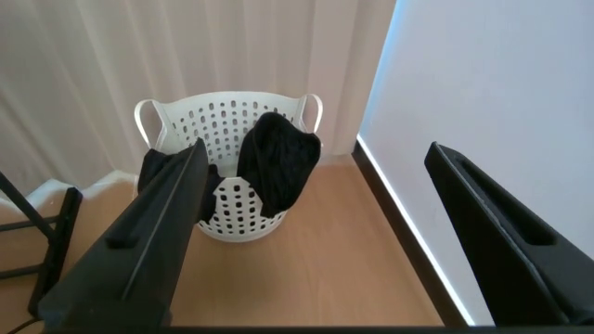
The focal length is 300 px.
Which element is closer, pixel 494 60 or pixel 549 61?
pixel 549 61

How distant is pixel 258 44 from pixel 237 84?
5.71 inches

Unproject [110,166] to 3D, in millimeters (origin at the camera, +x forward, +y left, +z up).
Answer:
(1042, 647, -2)

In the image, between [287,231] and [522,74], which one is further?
[287,231]

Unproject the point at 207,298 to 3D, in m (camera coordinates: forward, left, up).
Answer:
(0.802, 0.238, -0.354)

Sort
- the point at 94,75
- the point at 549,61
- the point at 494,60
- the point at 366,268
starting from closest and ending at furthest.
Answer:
1. the point at 549,61
2. the point at 494,60
3. the point at 94,75
4. the point at 366,268

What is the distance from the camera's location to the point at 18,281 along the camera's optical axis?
2.607 ft

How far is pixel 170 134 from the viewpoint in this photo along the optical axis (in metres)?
0.837

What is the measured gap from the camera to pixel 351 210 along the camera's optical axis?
104.4 centimetres

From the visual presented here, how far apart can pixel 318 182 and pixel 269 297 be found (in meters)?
0.458

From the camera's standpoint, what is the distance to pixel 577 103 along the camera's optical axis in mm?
446

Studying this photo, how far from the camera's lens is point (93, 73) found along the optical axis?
0.758 metres

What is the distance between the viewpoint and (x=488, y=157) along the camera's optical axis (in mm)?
611

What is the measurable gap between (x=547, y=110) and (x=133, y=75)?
3.020 feet

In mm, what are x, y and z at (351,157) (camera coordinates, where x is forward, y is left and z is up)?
(1211, -220, 36)

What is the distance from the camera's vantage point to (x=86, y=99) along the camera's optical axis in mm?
844

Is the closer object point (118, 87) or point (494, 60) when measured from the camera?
point (494, 60)

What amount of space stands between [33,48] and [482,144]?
105.1cm

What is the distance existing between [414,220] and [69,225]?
3.422 ft

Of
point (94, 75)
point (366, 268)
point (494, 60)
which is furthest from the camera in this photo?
point (366, 268)

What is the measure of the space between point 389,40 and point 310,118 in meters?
0.324

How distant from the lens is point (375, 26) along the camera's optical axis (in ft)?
2.752

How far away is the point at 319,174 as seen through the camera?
1.157 m
